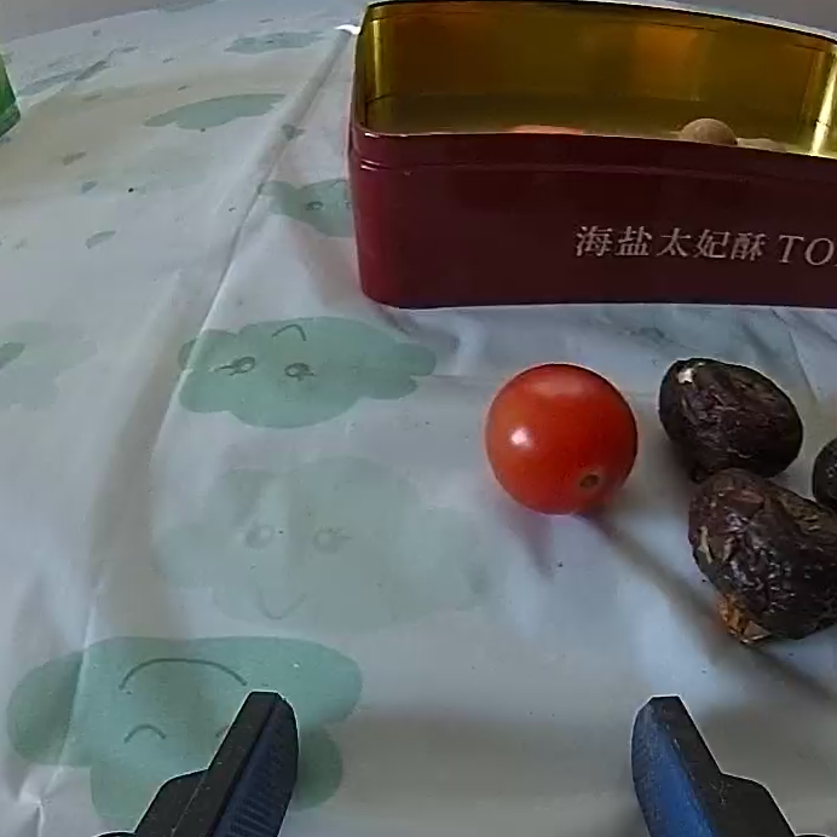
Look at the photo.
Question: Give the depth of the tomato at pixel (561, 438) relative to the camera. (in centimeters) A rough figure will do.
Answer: Approximately 14cm

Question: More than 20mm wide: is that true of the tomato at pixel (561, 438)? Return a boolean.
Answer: True

